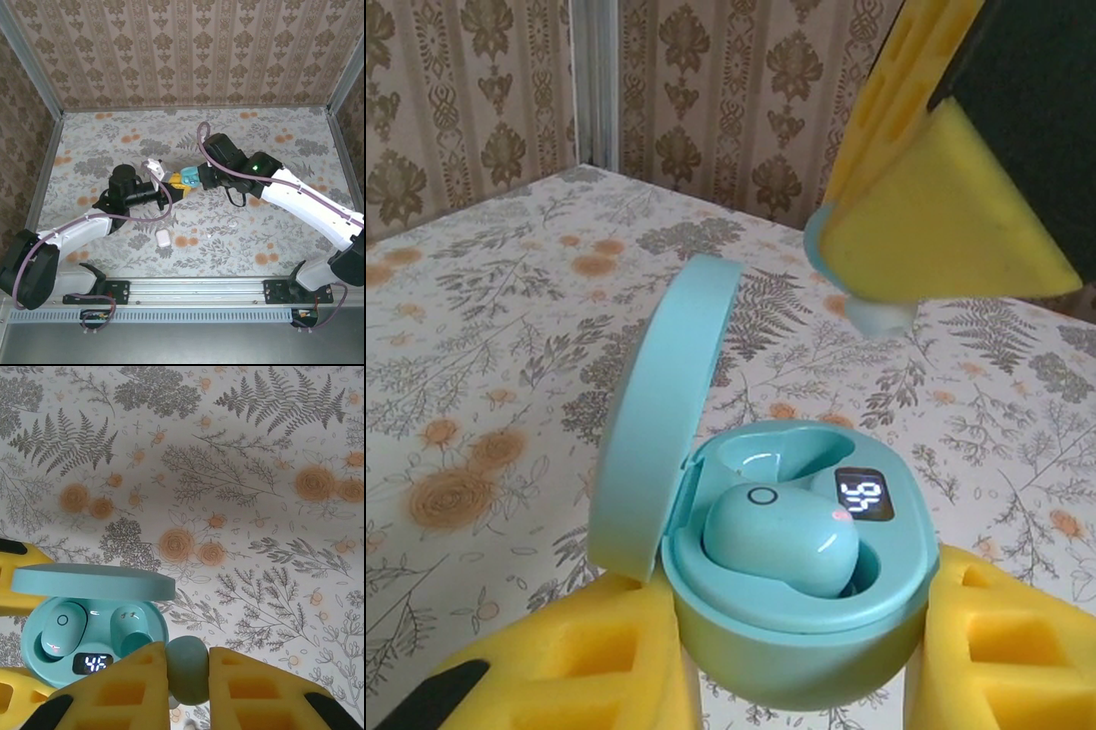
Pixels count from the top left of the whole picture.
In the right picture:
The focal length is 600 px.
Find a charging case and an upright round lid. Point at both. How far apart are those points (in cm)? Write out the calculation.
Charging case: pixel (751, 620), depth ≈ 7.1 cm
Upright round lid: pixel (652, 413), depth ≈ 6.6 cm
Offset in the image plane ≈ 2.7 cm
Depth offset = 7.1 - 6.6 = 0.5 cm
Distance = √(offset in the image plane² + depth offset²) = √(2.7² + 0.5²) = 2.7 cm
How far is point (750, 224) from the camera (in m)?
0.69
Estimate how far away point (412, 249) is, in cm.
53.0
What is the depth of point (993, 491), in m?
0.40
